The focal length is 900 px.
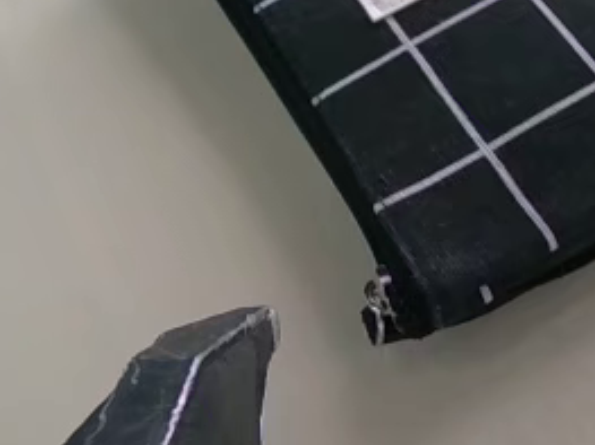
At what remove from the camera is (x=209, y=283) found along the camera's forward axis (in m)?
0.242

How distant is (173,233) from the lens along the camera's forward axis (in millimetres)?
254

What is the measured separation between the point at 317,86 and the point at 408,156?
0.034 m

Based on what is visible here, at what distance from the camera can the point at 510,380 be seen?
204 millimetres

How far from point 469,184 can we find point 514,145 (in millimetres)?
15

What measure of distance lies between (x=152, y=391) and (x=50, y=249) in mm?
196

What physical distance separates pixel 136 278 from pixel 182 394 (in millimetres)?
178

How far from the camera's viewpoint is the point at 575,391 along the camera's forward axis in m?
0.198

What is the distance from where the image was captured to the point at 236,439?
0.272ft

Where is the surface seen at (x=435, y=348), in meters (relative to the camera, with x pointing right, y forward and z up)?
(0.033, 0.214, -0.031)

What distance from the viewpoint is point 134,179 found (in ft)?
0.881

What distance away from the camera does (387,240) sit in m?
0.198

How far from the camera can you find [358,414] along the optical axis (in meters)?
0.210

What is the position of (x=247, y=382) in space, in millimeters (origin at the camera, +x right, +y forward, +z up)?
(-5, 87, -15)

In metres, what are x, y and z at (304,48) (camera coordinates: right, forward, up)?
(0.002, 0.238, 0.046)

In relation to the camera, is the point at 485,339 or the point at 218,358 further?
the point at 485,339

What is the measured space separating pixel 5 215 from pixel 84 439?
214 mm

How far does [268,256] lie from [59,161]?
0.078 meters

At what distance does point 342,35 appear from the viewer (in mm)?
238
